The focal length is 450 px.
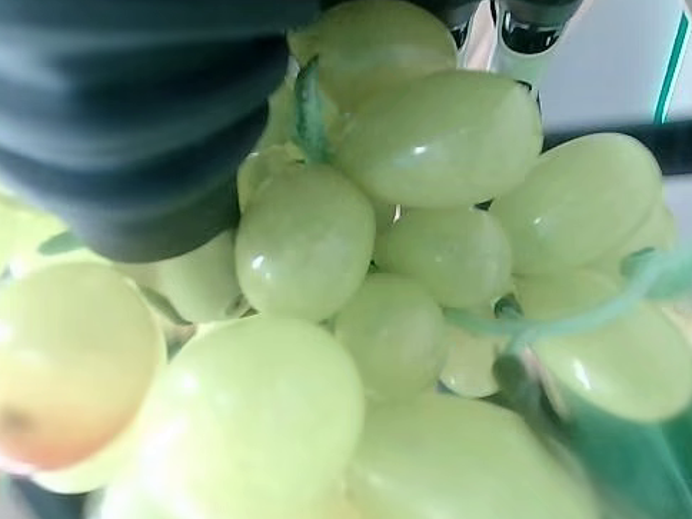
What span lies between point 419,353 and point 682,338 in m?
0.053

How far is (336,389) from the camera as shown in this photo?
0.077 metres

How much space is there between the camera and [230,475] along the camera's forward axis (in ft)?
0.220

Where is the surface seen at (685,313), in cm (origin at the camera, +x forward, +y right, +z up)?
(10.6, 8.2, -1.3)

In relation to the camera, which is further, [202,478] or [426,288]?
[426,288]

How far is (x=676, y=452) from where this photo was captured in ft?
0.339

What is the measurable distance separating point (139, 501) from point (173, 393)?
2.3 centimetres

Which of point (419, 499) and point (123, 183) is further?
point (419, 499)

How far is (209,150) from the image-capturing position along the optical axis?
59 mm

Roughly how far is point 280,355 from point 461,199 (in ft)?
0.148

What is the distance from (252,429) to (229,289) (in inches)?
1.03

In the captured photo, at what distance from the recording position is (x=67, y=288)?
78 millimetres

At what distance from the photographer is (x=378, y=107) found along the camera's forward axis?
0.085 metres

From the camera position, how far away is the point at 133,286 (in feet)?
0.271

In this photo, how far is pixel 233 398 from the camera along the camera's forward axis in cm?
6.7

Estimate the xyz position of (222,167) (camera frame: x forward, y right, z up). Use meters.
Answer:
(0.061, -0.017, 0.012)

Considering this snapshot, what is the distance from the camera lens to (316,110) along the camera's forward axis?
8.7 cm

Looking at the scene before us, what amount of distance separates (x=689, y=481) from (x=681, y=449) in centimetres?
1.0

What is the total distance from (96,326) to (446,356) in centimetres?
6.4

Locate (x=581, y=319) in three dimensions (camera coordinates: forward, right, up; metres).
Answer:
(0.090, 0.048, -0.012)
